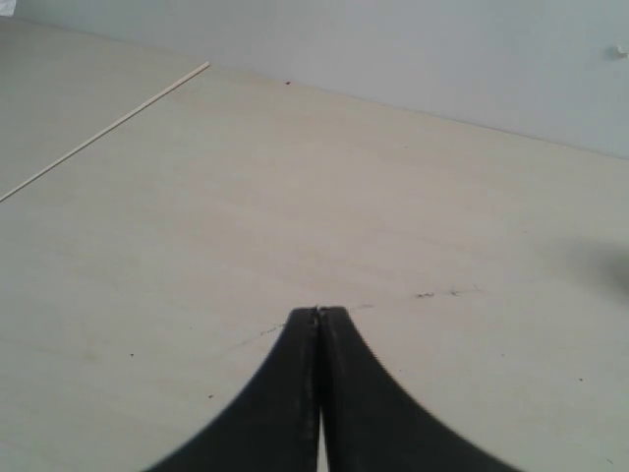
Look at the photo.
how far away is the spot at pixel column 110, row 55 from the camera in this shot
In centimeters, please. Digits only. 70.1
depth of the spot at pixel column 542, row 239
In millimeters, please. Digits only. 459
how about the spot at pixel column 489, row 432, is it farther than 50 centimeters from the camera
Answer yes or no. no
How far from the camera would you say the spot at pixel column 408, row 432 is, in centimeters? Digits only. 6.7
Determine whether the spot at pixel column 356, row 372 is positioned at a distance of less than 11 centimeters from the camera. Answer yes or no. yes
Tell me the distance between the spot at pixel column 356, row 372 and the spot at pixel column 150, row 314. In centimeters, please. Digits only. 27.6
